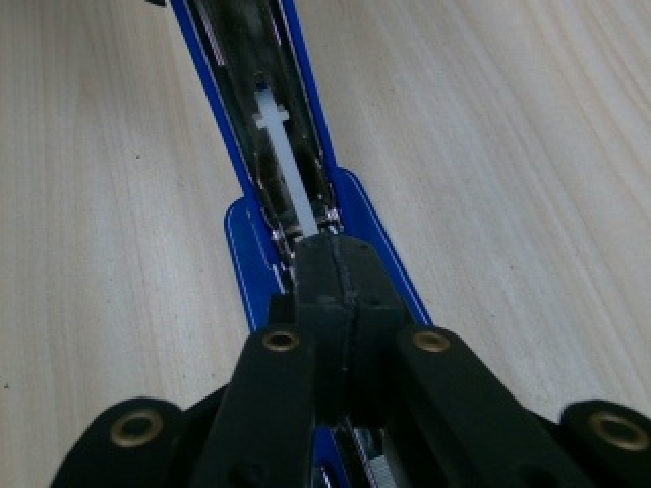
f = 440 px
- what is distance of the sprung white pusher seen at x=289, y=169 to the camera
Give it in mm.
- 93 millimeters
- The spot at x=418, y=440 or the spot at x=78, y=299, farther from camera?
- the spot at x=78, y=299
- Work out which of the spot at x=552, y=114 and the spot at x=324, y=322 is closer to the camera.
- the spot at x=324, y=322
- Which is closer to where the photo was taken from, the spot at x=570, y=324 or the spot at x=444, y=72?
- the spot at x=570, y=324
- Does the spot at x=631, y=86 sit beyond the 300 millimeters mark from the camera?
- no
